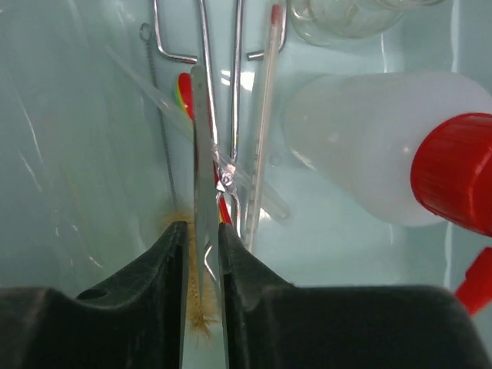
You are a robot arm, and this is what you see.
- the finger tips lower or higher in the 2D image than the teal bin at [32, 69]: lower
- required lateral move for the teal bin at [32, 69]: left
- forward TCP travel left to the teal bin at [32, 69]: 0.098 m
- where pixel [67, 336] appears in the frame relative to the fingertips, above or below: below
